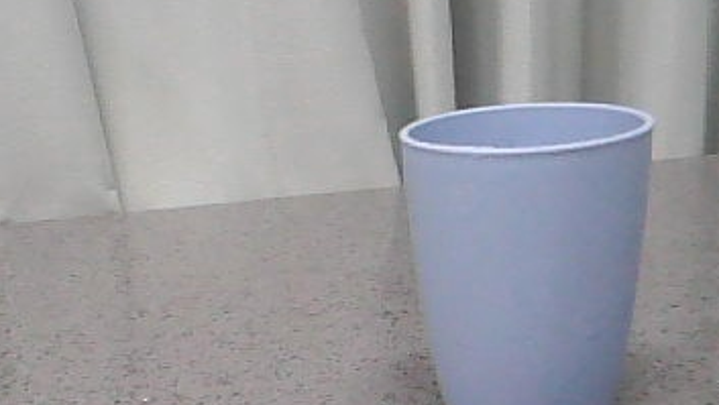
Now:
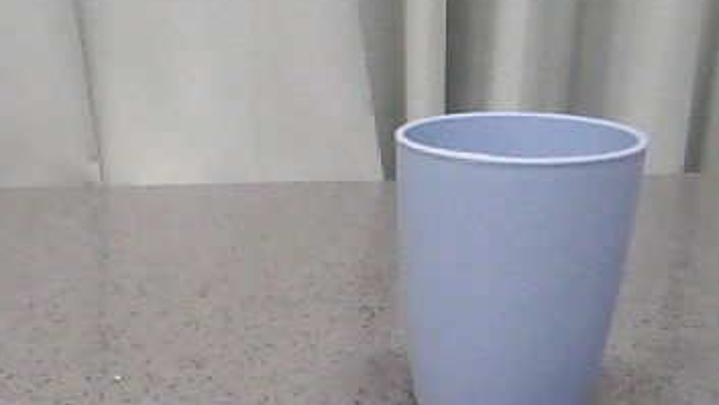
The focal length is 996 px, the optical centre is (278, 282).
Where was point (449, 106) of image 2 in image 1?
[457, 105]
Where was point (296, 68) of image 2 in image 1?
[304, 81]
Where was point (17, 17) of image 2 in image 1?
[26, 53]
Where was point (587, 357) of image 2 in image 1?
[613, 343]
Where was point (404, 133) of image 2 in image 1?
[408, 133]
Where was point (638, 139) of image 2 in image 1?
[644, 120]
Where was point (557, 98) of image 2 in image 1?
[568, 91]
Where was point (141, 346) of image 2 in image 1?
[168, 367]
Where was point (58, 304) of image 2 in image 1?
[83, 331]
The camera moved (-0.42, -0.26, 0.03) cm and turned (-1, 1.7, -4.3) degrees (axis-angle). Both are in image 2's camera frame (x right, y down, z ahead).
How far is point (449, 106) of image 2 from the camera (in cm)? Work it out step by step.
Match in image 1: (457, 105)
Lens distortion: small
With the camera's turn undone = (457, 105) rotated by (1, -1.7, 4.3) degrees = (441, 101)
Parallax in x = 441 - 449 = -8 px, too small to triangulate
Depth by eye ≈ 71.1 cm
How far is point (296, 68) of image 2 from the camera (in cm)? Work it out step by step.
Match in image 1: (304, 81)
Lens distortion: small
With the camera's turn undone = (304, 81) rotated by (1, -1.7, 4.3) degrees = (290, 64)
Parallax in x = 290 - 296 = -6 px, too small to triangulate
Depth by eye ≈ 66.8 cm
